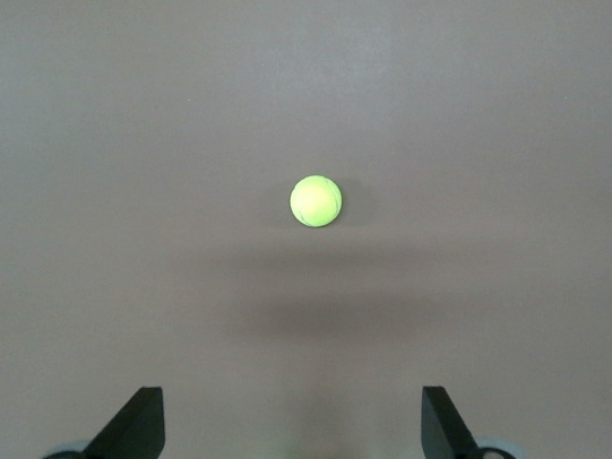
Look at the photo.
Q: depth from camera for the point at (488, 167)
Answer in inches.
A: 22.4 inches.
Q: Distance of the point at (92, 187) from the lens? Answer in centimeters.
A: 62.7 centimeters.
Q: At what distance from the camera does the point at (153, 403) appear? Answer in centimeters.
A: 14.3 centimeters.
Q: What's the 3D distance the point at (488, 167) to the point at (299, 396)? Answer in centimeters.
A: 42.8 centimeters.
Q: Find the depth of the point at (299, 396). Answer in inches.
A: 26.1 inches.
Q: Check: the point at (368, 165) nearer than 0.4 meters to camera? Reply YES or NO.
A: NO.
